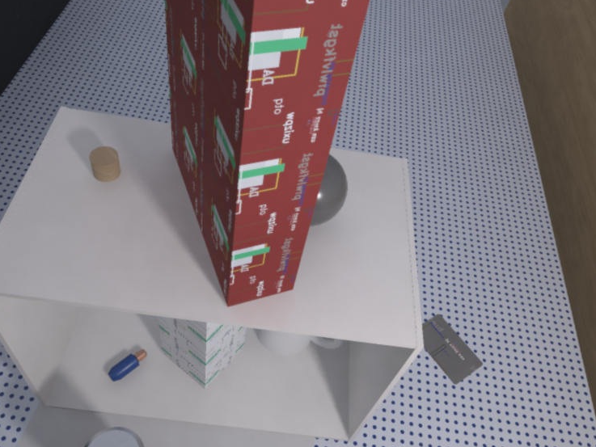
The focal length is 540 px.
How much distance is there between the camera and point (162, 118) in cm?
90.0

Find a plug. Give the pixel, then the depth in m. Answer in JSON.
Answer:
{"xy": [126, 365], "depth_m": 0.613}

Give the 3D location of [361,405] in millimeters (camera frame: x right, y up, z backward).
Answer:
(67, -195, -579)

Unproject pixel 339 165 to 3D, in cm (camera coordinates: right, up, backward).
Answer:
(3.4, 4.8, -45.0)

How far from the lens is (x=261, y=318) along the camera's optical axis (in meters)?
0.418

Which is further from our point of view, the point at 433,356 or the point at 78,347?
the point at 433,356

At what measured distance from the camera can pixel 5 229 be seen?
43.3 cm

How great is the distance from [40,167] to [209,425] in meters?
0.331

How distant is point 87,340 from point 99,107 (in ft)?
1.386

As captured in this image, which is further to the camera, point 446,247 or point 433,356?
point 446,247

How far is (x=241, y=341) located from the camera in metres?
0.637

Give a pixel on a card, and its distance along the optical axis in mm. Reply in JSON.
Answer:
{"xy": [449, 349], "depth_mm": 710}

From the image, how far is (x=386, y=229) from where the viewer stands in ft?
1.613

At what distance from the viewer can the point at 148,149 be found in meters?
0.509

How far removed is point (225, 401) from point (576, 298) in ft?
2.210

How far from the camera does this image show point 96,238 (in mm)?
441

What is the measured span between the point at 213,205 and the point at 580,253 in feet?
2.693

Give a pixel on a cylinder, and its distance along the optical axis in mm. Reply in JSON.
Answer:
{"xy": [105, 163], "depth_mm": 464}

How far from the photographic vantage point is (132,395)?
0.610 meters
